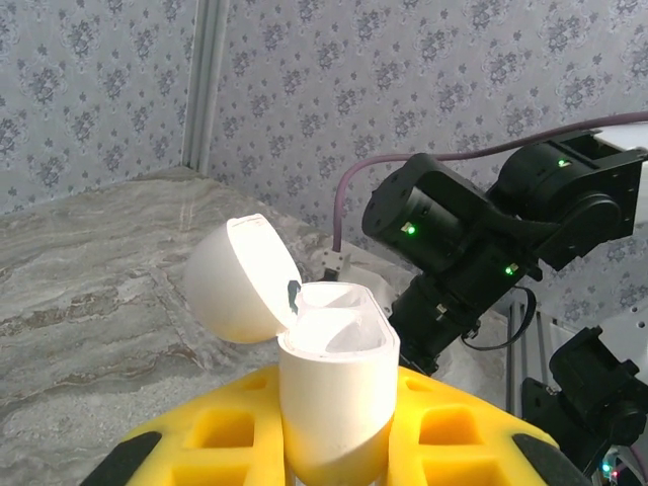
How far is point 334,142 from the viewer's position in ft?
2.519

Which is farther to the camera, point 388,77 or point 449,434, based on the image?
point 388,77

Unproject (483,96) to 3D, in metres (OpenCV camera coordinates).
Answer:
(0.252, -0.239, 0.643)

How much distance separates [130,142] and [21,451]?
562 mm

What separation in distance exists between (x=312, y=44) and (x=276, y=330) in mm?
751

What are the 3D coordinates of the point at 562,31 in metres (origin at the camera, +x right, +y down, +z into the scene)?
(0.342, -0.310, 0.575)

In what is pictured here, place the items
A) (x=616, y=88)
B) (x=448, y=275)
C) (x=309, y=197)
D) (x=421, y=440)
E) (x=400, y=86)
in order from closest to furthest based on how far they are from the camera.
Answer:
(x=421, y=440) < (x=448, y=275) < (x=616, y=88) < (x=400, y=86) < (x=309, y=197)

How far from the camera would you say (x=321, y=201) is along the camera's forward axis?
82.5 cm

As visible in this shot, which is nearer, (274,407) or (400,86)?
(274,407)

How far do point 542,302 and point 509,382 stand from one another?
241 millimetres

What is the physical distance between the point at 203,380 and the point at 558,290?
0.613 m

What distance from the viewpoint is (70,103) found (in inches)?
23.39

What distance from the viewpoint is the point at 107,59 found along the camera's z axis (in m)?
0.620

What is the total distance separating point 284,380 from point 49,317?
463 millimetres

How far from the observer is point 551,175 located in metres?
0.260

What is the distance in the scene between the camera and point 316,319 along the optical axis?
8.0 centimetres

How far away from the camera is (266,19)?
0.732 meters

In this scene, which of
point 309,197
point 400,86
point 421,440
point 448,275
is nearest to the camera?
point 421,440

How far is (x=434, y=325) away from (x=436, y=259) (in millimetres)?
63

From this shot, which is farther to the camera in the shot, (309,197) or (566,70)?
(309,197)

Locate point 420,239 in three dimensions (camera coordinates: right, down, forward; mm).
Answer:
(62, -3, 269)

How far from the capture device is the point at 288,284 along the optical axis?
0.259 feet

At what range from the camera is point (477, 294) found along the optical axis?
0.969 ft
